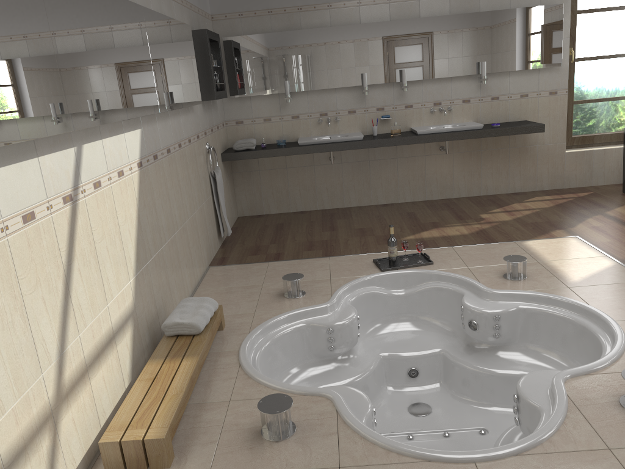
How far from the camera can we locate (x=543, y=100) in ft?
18.7

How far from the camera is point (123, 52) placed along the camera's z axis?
107 inches

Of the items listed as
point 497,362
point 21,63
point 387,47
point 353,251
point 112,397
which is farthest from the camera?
point 387,47

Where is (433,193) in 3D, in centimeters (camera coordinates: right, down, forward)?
(134, -46, 601)

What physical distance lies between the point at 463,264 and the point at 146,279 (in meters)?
2.26

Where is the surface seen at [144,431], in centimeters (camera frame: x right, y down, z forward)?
(-66, 78, 214)

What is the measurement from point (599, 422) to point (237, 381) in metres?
1.61

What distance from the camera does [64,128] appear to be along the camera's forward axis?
2042 millimetres

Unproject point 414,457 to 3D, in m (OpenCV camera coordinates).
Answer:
(0.38, 0.84, 2.05)

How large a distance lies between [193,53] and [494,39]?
3.08 m

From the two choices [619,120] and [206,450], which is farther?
[619,120]

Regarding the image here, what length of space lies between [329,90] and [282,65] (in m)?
0.55

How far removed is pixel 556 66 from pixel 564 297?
128 inches

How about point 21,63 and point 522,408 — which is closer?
point 21,63

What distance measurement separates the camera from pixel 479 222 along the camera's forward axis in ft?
16.4

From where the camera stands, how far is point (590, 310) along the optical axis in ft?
10.0

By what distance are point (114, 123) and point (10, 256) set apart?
3.80 feet

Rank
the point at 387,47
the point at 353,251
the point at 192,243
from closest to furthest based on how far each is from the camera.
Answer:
the point at 192,243
the point at 353,251
the point at 387,47

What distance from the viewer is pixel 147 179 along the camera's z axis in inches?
125

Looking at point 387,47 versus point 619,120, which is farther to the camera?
point 619,120

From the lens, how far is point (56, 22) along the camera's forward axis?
2.05 metres

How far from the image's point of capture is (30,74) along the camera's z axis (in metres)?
1.83

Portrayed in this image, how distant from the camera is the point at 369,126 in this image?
5.81 m
